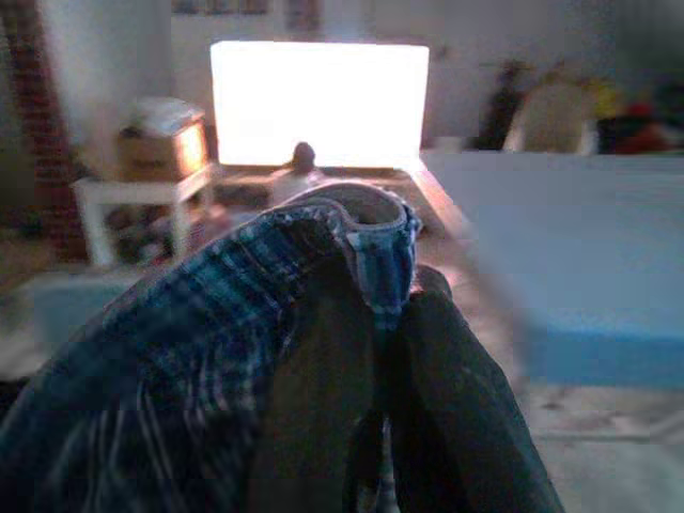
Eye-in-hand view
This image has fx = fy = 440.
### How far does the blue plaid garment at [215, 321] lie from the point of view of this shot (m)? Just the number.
0.097

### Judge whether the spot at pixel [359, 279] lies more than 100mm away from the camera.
No

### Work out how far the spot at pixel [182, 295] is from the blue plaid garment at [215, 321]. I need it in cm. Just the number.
0.9

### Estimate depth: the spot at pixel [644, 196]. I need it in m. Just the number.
0.912

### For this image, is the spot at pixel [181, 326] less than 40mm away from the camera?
No

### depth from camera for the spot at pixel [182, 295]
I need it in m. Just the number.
0.095

